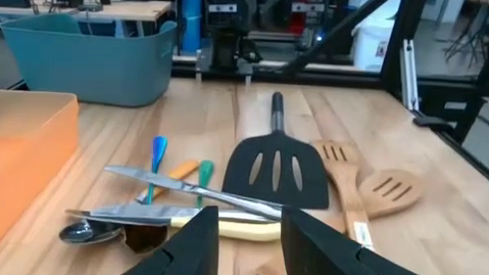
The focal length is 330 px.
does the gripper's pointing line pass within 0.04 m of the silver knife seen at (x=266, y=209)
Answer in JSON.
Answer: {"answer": false}
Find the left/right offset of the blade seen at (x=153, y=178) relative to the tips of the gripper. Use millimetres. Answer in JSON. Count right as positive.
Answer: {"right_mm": -86}
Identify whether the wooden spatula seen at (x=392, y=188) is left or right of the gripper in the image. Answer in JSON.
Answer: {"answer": "right"}
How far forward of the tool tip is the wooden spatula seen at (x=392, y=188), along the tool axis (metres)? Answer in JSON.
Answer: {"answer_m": 0.270}
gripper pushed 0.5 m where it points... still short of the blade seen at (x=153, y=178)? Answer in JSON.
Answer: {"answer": false}
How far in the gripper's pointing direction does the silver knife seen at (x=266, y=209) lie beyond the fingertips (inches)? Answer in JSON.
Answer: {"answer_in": 8.2}
